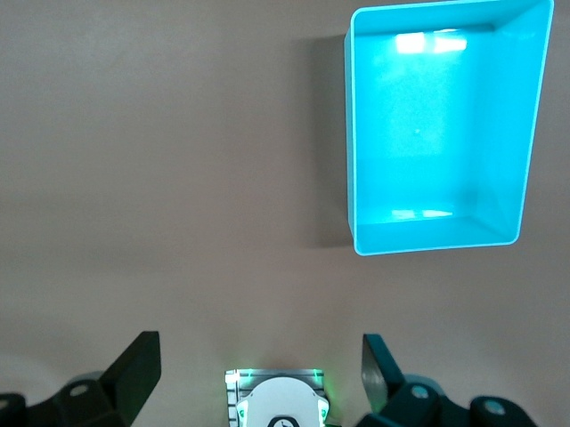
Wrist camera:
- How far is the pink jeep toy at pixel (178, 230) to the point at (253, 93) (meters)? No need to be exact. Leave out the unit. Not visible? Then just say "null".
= null
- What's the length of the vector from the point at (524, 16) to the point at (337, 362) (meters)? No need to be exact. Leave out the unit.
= 0.64
